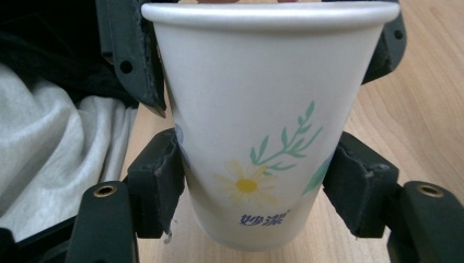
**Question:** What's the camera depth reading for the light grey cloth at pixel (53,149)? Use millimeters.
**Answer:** approximately 221 millimetres

